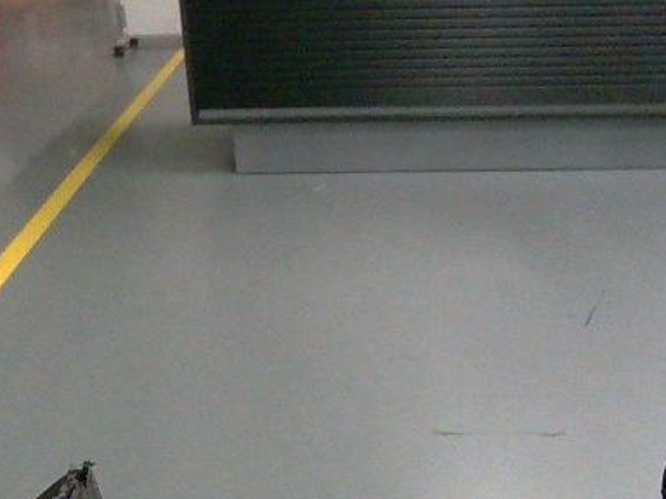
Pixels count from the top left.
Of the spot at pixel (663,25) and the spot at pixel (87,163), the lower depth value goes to the spot at pixel (663,25).
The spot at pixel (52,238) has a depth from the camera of 1.49m.
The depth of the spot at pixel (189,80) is 1.69m.
